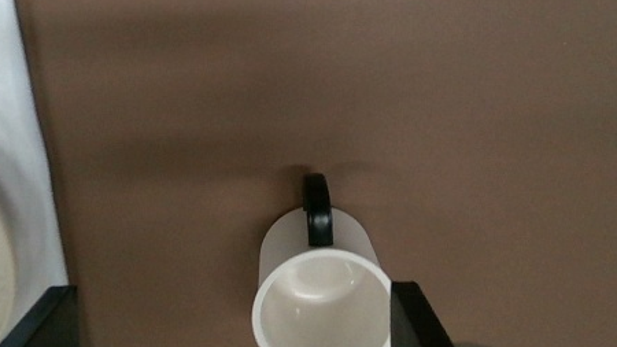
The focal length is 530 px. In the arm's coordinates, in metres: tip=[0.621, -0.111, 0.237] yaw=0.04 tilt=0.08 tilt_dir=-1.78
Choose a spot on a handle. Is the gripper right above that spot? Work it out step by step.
Handle: at (316, 196)
Spot straight below the gripper: (257, 118)
Gap right in the image ~ 0.039 m
Gap up in the image ~ -0.041 m
Image right, in the arm's axes = (cos(yaw), sin(yaw)) = (cos(0.04), sin(0.04)) = (0.999, 0.040)
Image up, in the arm's axes = (-sin(yaw), cos(yaw)) = (-0.040, 0.999)
Move = gap right * image right + gap up * image up = 0.039 * (0.999, 0.040) + (-0.041) * (-0.040, 0.999) = (0.041, -0.039) m
Target = tip + move = (0.621, -0.111) + (0.041, -0.039) = (0.662, -0.150) m
Length of the move = sqrt(0.041**2 + (-0.039)**2) = 0.057 m
Lined up (within 0.02 m)? 0.057 >= 0.02, so no
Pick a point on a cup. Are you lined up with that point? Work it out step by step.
Cup: at (322, 303)
Spot straight below the gripper: (257, 118)
Gap right in the image ~ 0.050 m
Gap up in the image ~ -0.151 m
Image right, in the arm's axes = (cos(yaw), sin(yaw)) = (cos(0.04), sin(0.04)) = (0.999, 0.040)
Image up, in the arm's axes = (-sin(yaw), cos(yaw)) = (-0.040, 0.999)
Move = gap right * image right + gap up * image up = 0.050 * (0.999, 0.040) + (-0.151) * (-0.040, 0.999) = (0.056, -0.149) m
Target = tip + move = (0.621, -0.111) + (0.056, -0.149) = (0.677, -0.260) m
Length of the move = sqrt(0.056**2 + (-0.149)**2) = 0.159 m
Lined up (within 0.02 m)? 0.159 >= 0.02, so no
